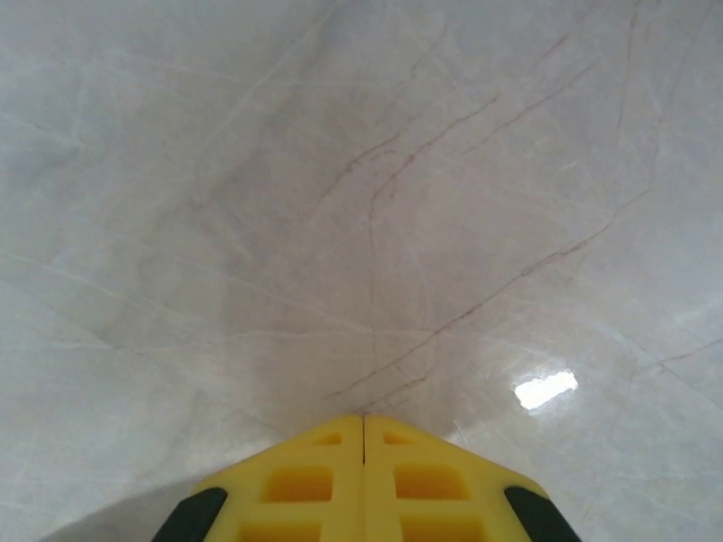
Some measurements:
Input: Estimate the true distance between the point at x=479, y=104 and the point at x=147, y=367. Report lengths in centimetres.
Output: 8.1 centimeters
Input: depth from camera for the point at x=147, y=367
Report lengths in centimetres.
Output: 8.9 centimeters
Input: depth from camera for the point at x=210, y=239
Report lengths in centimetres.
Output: 8.3 centimeters
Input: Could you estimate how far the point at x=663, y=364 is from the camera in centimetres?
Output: 9.2 centimeters
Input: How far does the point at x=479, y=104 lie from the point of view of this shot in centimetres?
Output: 7.8 centimeters
